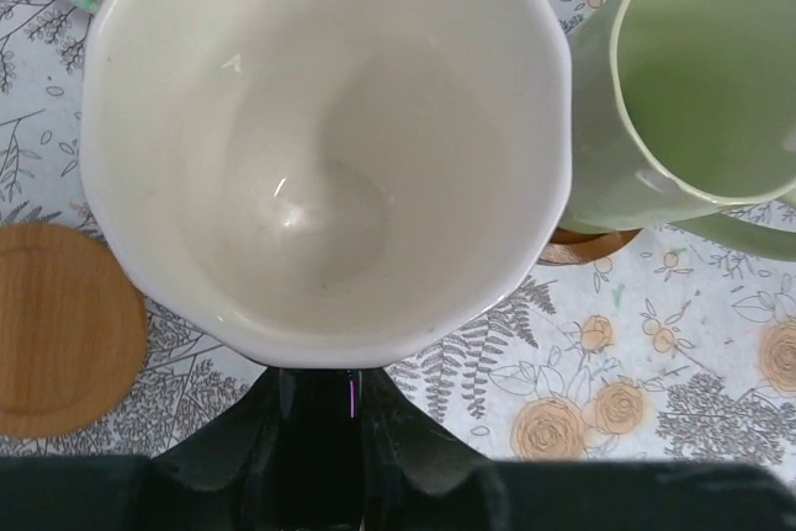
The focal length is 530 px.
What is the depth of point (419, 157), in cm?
13.0
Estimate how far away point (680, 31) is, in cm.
20.0
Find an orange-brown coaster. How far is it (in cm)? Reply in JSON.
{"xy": [32, 313], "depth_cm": 22.0}
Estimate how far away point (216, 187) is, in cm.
12.4
